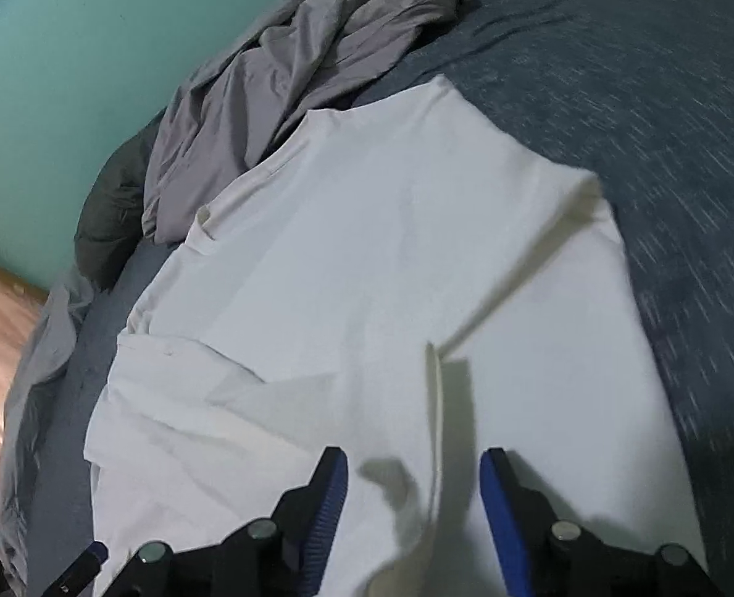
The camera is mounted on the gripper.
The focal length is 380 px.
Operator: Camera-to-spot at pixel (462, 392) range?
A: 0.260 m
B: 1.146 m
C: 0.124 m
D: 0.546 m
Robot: C: 0.124 m
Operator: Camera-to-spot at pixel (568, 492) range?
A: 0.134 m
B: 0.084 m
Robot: B: 0.084 m
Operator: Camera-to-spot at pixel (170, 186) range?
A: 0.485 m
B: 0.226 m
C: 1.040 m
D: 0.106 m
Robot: A: 0.485 m
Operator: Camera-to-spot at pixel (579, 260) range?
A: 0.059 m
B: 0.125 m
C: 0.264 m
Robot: B: 0.125 m
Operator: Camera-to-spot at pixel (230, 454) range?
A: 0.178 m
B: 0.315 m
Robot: A: 0.178 m
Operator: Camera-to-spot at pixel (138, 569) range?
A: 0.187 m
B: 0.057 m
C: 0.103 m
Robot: B: 0.057 m
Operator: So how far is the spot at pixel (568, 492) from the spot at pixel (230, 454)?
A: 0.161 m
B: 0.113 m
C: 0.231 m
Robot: A: 0.161 m
